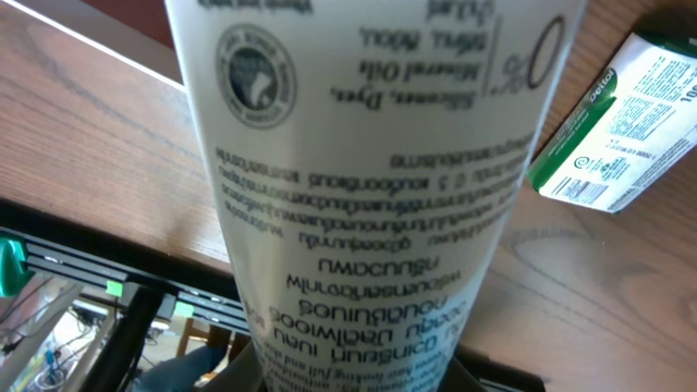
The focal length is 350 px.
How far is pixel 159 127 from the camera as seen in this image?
0.221 m

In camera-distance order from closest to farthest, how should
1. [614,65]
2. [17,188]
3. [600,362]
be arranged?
[614,65], [17,188], [600,362]

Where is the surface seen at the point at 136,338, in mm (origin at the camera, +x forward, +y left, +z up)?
(296, 176, -122)

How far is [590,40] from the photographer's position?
166 mm

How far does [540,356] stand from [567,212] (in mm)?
229

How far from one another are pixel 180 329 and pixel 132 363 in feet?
6.796

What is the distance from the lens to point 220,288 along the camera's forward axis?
324 millimetres

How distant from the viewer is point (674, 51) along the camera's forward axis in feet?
0.465

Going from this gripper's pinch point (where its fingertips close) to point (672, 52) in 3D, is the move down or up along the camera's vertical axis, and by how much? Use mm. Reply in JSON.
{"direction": "up", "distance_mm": 92}

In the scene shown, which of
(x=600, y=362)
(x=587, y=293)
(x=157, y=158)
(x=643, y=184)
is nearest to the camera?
(x=643, y=184)

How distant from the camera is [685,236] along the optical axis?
245 mm

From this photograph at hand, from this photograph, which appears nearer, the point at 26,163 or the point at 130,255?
the point at 26,163

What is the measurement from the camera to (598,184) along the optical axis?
0.189m

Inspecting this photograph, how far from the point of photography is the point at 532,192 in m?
0.231

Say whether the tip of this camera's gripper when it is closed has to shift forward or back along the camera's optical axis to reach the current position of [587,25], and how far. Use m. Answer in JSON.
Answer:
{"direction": "forward", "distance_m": 0.067}

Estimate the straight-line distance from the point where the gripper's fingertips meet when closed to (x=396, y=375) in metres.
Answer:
0.038

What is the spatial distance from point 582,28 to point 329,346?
186mm

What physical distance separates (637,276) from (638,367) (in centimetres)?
18.4

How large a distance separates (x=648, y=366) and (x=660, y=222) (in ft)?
0.805

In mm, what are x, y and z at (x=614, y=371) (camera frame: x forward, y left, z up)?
(394, -303, -200)

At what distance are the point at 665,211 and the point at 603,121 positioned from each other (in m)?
0.121

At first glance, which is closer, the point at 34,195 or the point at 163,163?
the point at 163,163

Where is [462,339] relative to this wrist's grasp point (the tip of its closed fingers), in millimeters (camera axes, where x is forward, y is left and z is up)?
(279, -125, -119)

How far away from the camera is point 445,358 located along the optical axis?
61 millimetres

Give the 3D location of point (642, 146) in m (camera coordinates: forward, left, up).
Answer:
(0.172, -0.146, 0.024)

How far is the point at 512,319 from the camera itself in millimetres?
338
